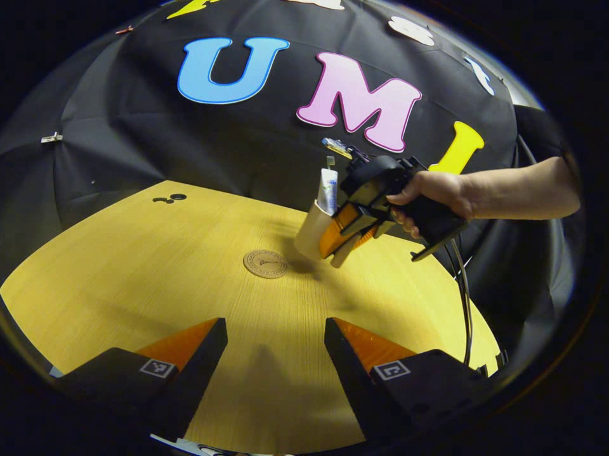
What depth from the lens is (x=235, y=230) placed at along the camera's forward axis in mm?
454

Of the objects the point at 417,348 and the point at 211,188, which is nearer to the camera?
the point at 417,348

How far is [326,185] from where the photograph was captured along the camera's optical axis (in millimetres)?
331

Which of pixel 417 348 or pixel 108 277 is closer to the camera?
pixel 108 277

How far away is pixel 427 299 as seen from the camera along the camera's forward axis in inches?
16.02

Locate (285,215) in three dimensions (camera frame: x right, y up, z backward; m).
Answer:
(-0.057, 0.043, -0.618)

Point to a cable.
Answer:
(466, 304)

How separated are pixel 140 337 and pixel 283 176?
59.3 centimetres

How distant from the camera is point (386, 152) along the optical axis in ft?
1.946

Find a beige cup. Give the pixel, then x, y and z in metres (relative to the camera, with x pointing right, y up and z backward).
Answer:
(311, 232), at (0.011, -0.008, -0.341)

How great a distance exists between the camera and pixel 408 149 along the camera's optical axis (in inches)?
22.95

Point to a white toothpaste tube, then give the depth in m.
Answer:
[327,190], 0.328 m

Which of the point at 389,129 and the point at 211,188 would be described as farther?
the point at 211,188

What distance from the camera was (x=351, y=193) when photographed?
0.244 meters

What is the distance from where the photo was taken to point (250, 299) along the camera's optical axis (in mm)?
278

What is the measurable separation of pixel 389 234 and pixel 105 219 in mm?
919

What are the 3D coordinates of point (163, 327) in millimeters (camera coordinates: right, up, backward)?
(-168, -140, -175)

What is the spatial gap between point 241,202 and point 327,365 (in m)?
0.540

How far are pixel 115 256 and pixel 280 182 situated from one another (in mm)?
517

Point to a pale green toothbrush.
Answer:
(331, 161)

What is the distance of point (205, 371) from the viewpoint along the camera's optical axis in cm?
8.1

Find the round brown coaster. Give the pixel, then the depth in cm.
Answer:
(266, 263), 37.2 cm

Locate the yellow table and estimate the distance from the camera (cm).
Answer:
[158, 272], 25.2 cm
